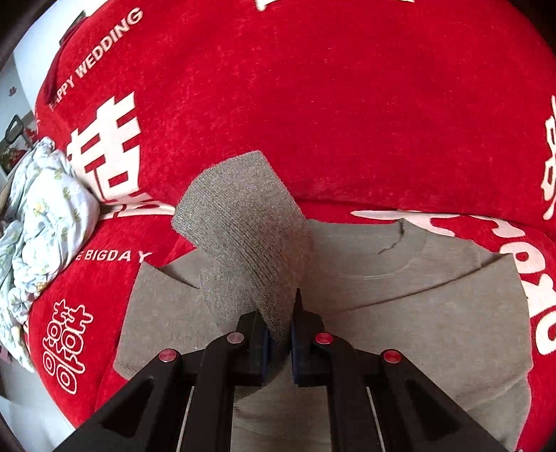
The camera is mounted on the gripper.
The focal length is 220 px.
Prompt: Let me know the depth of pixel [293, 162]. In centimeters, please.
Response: 24 cm

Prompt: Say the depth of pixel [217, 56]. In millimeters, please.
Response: 210 mm

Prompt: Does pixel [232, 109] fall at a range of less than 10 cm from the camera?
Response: no

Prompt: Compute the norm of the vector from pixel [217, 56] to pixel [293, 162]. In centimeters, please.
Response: 18 cm

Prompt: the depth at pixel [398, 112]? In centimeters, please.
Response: 18 cm

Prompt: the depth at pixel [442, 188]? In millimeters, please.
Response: 211 mm

